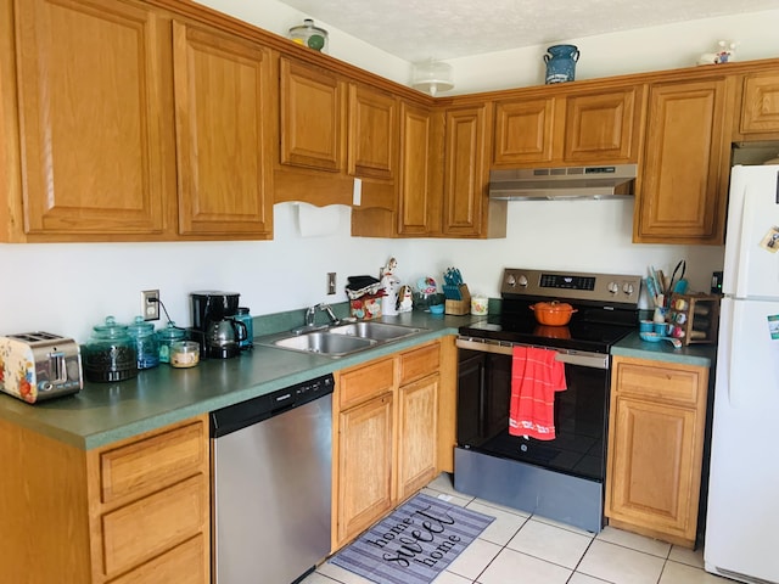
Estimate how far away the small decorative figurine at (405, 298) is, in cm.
360.1
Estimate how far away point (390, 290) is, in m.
3.482
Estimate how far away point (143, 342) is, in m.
2.156
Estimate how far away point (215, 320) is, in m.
2.375
